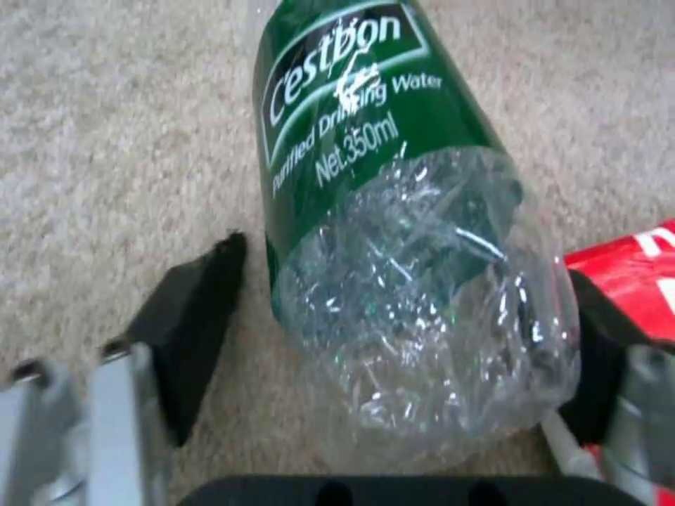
what is distance of the point at (32, 43) to the camera
In cm, please. Return JSON.
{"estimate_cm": 15.0}
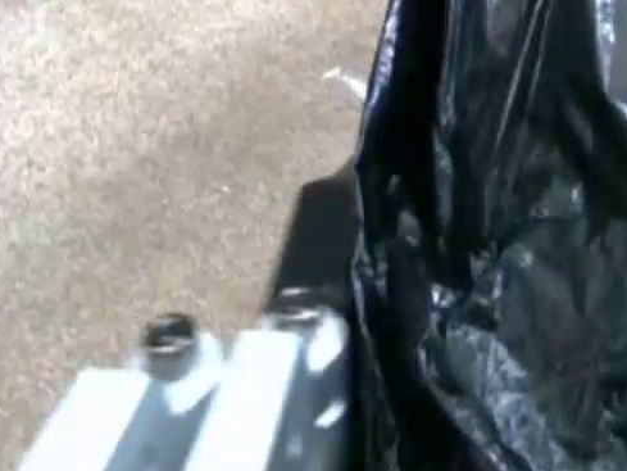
what is distance of the point at (155, 212) to the camera
In cm, please. Return JSON.
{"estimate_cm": 33.8}
